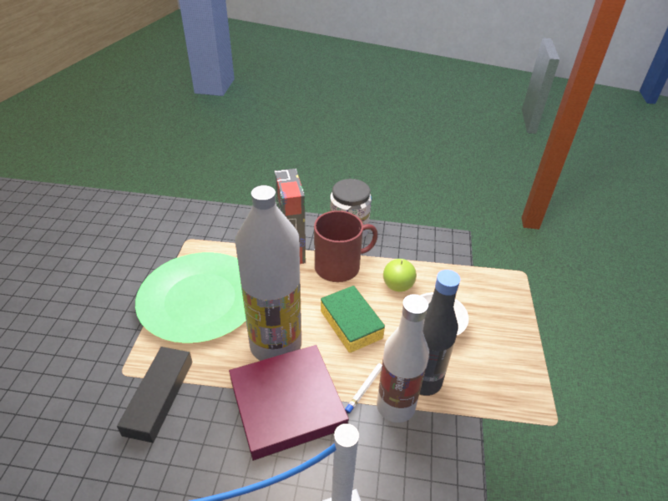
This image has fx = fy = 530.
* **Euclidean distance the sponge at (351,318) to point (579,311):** 1.32 m.
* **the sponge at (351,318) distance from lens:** 0.88 m.
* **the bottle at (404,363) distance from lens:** 0.68 m.
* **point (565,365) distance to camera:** 1.72 m.
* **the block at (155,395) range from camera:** 0.77 m.
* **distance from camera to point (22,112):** 2.85 m.
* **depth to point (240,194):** 2.35 m.
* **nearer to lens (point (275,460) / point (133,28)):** Point (275,460).
